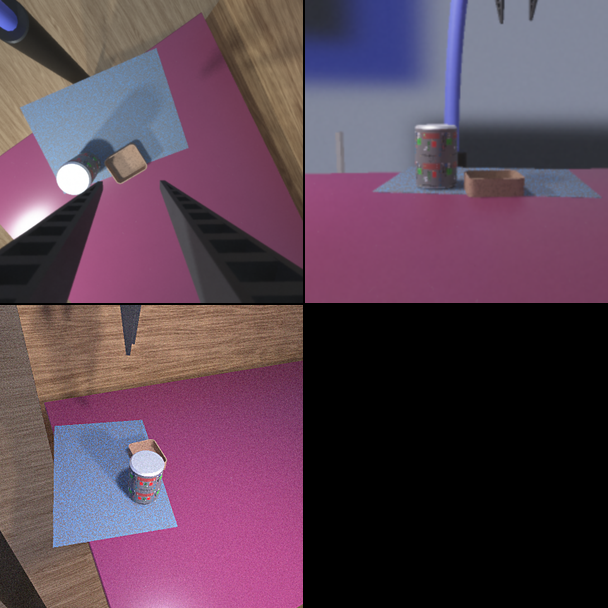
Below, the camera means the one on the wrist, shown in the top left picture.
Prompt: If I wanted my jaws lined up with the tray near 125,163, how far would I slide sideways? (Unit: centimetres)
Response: Left by 1.3cm.

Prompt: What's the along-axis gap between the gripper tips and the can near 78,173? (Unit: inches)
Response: Approx. 7.1in.

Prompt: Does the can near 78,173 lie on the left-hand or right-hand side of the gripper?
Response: Left.

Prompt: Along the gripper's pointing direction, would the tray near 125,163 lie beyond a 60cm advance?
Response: No.

